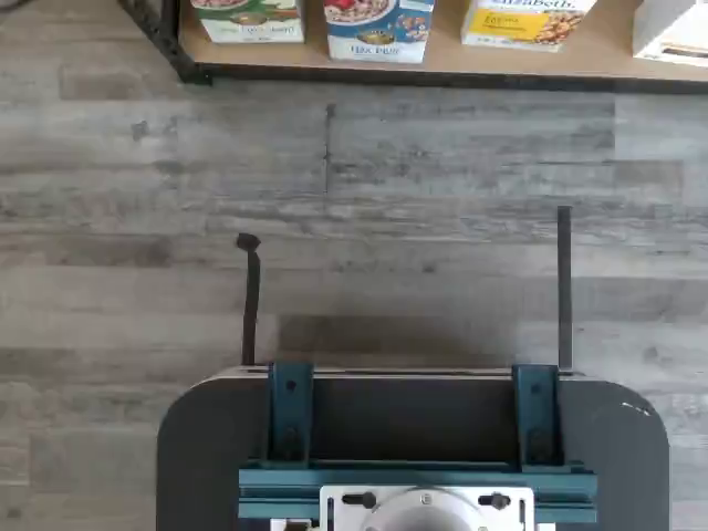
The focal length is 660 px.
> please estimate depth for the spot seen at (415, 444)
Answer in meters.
~0.660 m
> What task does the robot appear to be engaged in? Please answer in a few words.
Approaching items on a shelf
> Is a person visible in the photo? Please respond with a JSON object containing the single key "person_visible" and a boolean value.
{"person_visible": false}
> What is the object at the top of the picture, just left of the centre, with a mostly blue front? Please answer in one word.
Box
